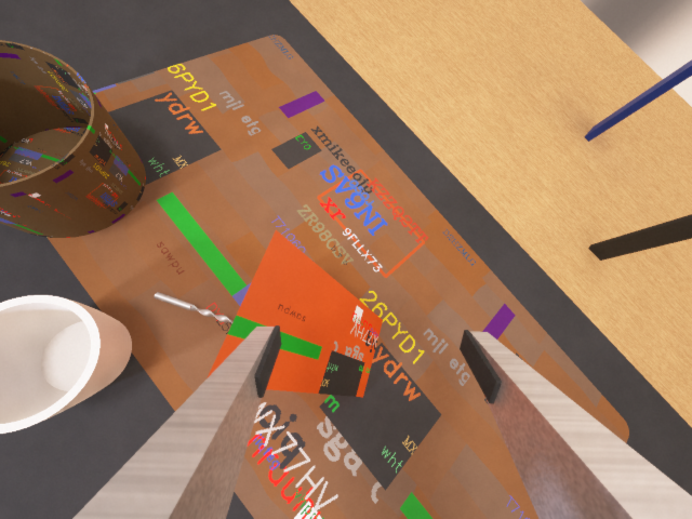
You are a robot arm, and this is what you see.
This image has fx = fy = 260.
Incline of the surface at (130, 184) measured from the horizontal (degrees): 88
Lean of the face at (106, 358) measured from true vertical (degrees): 5
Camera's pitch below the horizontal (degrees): 68
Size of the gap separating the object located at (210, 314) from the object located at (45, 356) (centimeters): 2.8
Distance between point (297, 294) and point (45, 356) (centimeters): 21.1
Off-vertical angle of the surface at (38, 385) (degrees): 11
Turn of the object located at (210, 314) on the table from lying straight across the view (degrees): 19
